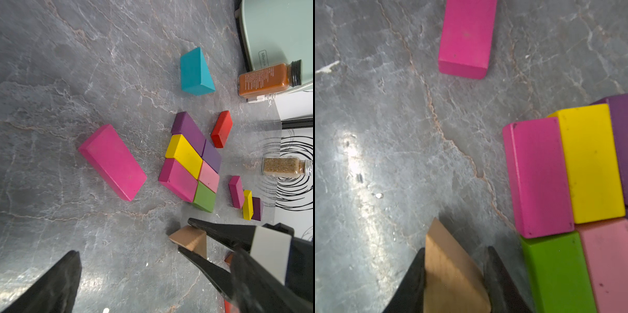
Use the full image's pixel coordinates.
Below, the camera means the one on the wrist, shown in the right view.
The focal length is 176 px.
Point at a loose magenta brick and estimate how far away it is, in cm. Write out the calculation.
Pixel: (465, 38)
Endpoints: (442, 33), (492, 40)
Size in the image = sqrt((492 - 442)^2 + (40 - 33)^2) = 50 px
Actual size ≈ 2.8 cm
Distance = focal length * actual size / size in the image = 176 * 2.8 / 50 = 9.9 cm
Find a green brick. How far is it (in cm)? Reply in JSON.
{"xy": [557, 271], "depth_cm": 9.5}
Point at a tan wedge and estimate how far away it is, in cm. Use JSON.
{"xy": [451, 274], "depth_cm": 7.6}
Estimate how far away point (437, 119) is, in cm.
11.1
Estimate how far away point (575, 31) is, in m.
0.117
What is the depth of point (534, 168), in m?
0.097
